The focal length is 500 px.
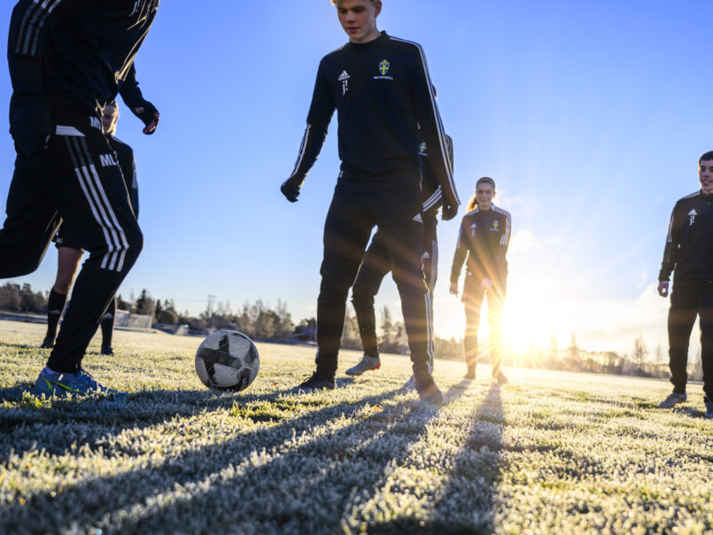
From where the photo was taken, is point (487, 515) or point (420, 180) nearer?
point (487, 515)

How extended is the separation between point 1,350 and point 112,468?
4961mm

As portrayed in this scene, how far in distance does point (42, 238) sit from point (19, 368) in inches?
53.5

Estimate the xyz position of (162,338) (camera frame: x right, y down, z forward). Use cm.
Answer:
(-745, 274, 1871)

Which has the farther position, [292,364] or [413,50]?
[292,364]

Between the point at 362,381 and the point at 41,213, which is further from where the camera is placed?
the point at 362,381

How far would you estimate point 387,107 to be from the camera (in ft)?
13.7

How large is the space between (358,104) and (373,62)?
1.21 ft

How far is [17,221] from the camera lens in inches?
125

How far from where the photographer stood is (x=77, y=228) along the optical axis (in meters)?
3.07

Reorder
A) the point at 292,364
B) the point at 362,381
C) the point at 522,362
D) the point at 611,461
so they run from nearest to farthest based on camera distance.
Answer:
the point at 611,461 < the point at 362,381 < the point at 292,364 < the point at 522,362

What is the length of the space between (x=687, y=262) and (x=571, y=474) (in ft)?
17.8

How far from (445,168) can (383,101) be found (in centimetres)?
81

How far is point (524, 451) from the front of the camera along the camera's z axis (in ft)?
8.29

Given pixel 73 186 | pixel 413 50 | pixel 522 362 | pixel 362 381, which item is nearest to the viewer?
pixel 73 186

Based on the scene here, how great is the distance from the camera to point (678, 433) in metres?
3.75

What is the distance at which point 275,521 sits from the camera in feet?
4.43

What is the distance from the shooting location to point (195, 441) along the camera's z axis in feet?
6.80

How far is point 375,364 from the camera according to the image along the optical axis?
6.71m

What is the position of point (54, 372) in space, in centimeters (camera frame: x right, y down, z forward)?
(-192, 67, 306)

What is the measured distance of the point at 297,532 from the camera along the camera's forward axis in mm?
1276

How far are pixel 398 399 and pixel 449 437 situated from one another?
1.48m

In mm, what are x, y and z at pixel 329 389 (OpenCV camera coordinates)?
(-247, 1080, 4392)
